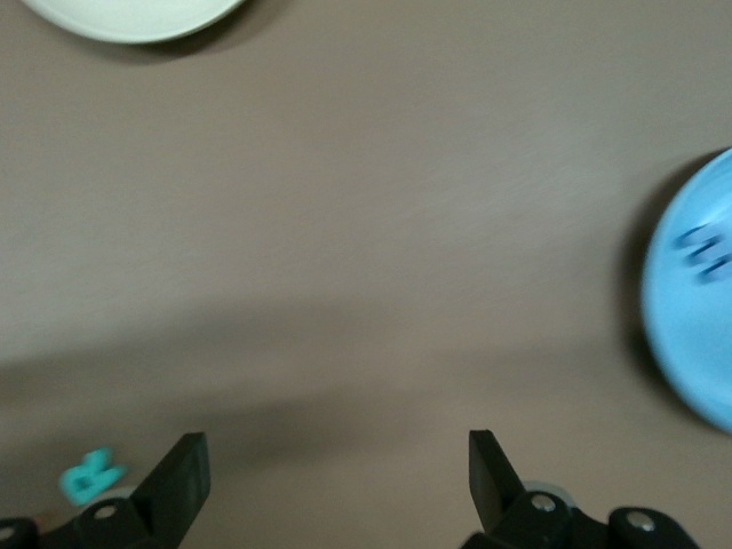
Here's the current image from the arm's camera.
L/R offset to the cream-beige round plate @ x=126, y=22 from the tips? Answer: 145 mm to the left
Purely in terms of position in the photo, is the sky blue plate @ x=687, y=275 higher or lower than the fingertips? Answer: higher
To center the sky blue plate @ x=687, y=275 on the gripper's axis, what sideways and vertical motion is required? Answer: 220 mm to the right, then 46 mm up
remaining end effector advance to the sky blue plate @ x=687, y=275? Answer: 125 mm
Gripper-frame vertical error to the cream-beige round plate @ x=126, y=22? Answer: 209 mm up
